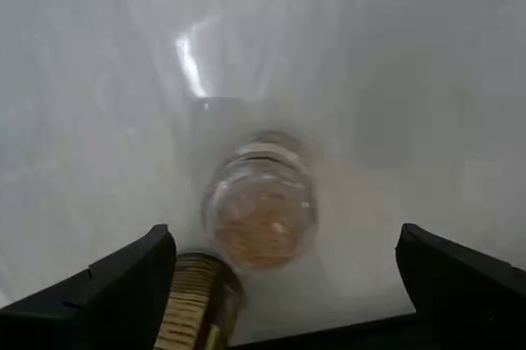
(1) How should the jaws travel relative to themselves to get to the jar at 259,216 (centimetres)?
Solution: left by 0.9 centimeters, up by 1.4 centimeters, back by 0.9 centimeters
